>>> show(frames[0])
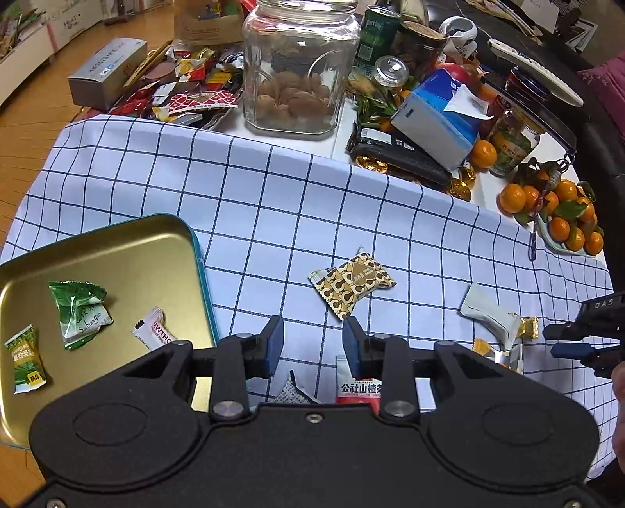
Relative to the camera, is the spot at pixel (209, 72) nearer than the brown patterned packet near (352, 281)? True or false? false
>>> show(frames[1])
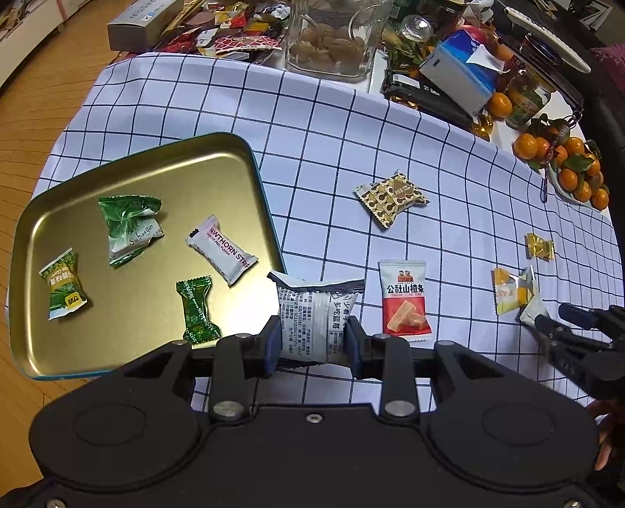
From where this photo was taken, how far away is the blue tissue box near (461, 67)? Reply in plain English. It's 289 mm away.
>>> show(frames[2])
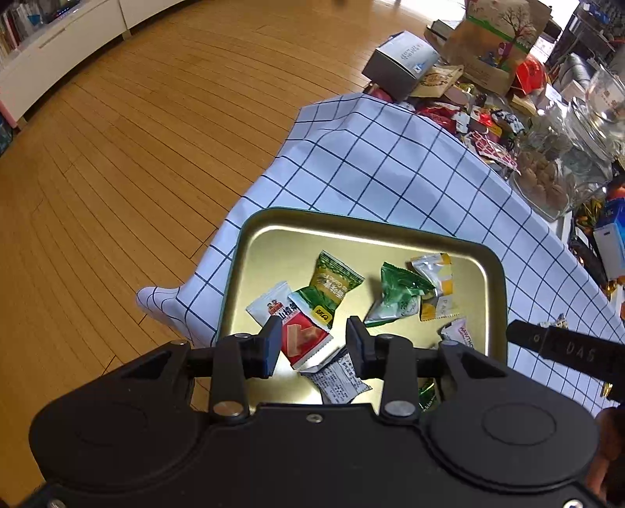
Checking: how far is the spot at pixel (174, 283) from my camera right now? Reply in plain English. It's about 585 mm away.
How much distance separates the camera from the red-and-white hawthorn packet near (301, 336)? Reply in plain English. Roughly 271 mm from the viewpoint.
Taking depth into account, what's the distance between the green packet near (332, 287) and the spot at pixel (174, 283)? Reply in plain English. Best guess: 447 mm.
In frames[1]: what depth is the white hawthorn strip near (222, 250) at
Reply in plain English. About 249 mm.
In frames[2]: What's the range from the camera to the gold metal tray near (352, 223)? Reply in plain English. 313 mm.
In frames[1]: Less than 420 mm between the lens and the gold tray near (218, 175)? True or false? true
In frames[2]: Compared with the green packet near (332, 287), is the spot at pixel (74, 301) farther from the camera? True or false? true
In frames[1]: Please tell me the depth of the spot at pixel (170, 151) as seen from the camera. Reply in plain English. 265 mm.
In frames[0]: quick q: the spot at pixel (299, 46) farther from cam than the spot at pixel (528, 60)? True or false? false
